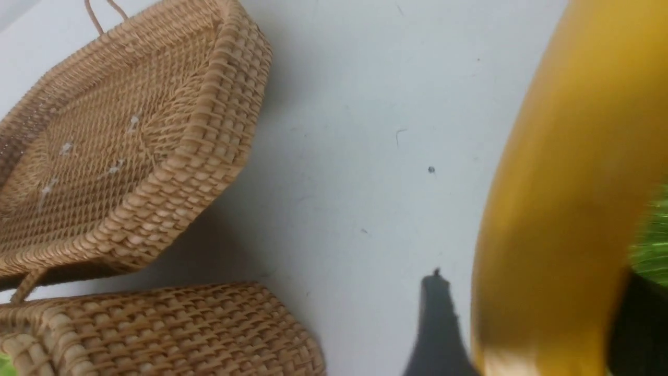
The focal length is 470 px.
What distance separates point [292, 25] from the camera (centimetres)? roughly 28.5 centimetres
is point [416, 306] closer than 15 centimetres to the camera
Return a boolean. false
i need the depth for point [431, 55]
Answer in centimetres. roughly 22.9 centimetres
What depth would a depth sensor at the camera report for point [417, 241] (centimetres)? roughly 22.7 centimetres
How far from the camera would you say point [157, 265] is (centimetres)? roughly 34.8 centimetres
